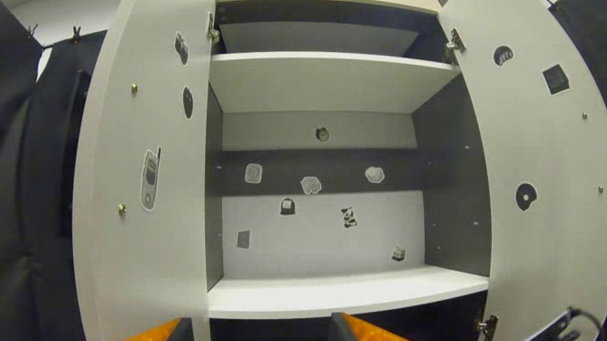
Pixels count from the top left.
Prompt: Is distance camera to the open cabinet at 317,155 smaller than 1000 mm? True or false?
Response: true

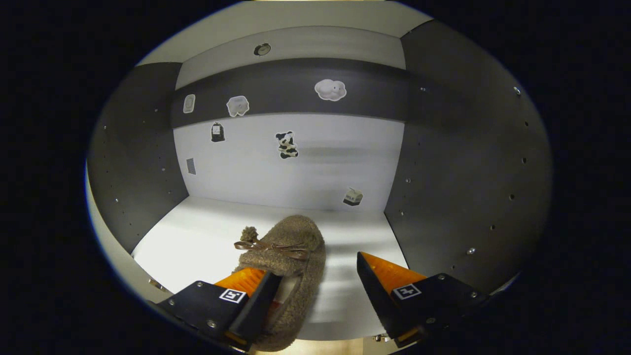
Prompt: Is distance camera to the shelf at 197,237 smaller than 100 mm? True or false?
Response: false

